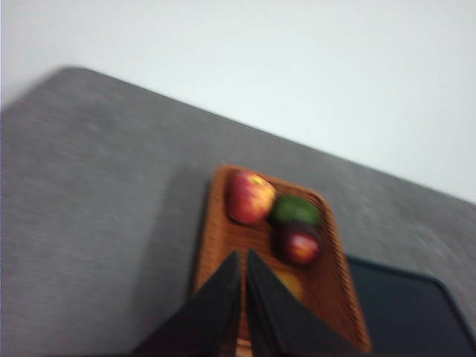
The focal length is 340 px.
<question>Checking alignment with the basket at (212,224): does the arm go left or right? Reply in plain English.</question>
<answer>The lateral correction needed for the basket at (212,224) is to the left.</answer>
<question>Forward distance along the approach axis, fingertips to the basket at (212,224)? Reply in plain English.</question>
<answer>The approach depth from the fingertips to the basket at (212,224) is about 261 mm.</answer>
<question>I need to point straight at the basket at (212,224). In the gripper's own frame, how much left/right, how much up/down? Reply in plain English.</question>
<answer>In the gripper's frame, pointing the fingers straight at the basket at (212,224) calls for a shift of 39 mm left and 125 mm down.</answer>
